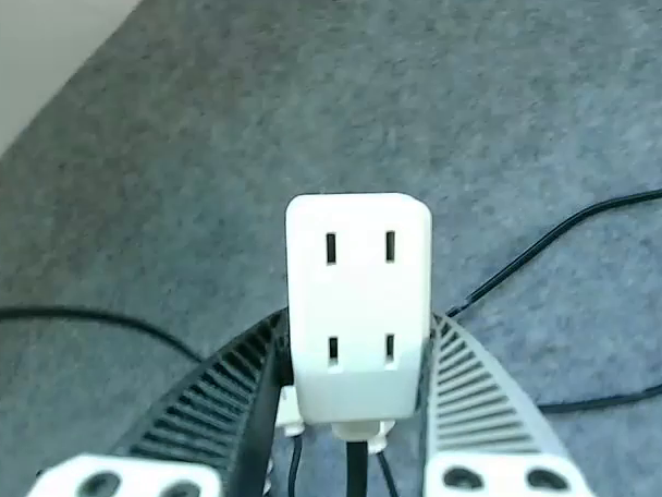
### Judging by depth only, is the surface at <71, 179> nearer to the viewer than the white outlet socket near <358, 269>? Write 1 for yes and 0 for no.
0

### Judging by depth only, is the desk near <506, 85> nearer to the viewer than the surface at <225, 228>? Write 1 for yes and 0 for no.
1

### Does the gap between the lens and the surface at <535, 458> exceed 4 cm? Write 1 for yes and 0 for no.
1

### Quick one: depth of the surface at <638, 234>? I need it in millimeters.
229 mm

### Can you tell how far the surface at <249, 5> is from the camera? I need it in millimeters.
285 mm

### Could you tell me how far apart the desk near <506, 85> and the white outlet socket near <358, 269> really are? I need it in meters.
0.18 m

